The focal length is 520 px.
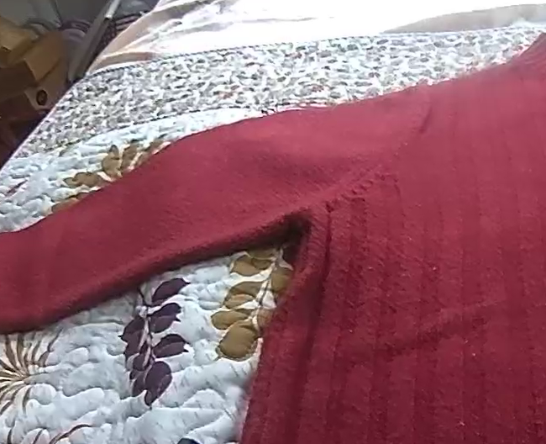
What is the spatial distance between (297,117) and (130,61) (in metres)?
0.43

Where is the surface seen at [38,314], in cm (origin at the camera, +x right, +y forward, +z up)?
(-18.5, 36.6, -6.2)

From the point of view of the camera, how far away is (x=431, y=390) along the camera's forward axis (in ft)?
0.73

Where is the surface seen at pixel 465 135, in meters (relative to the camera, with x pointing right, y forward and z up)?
(0.141, 0.366, 0.068)

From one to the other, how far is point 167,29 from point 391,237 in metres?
0.65

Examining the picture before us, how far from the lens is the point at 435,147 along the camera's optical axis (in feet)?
1.20

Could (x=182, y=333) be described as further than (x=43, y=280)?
No

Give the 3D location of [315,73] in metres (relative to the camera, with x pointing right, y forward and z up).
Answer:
(0.038, 0.517, 0.152)

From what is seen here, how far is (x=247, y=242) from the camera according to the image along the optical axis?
326 millimetres

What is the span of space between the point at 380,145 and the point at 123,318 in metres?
0.22

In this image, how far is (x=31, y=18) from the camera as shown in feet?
7.30

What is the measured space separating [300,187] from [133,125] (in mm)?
273

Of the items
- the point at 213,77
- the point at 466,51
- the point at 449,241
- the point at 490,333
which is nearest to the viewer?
the point at 490,333

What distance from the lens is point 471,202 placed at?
308 mm

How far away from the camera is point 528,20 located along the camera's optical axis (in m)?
0.51

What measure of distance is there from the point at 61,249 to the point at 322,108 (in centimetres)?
25.4

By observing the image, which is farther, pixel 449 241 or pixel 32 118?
pixel 32 118

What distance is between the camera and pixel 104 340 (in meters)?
0.33

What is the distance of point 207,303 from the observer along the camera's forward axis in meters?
0.30

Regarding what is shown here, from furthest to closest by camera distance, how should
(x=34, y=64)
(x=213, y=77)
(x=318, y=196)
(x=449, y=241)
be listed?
(x=34, y=64) → (x=213, y=77) → (x=318, y=196) → (x=449, y=241)

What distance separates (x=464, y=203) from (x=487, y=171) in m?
0.04

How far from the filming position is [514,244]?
0.27 metres

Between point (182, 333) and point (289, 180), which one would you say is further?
point (289, 180)
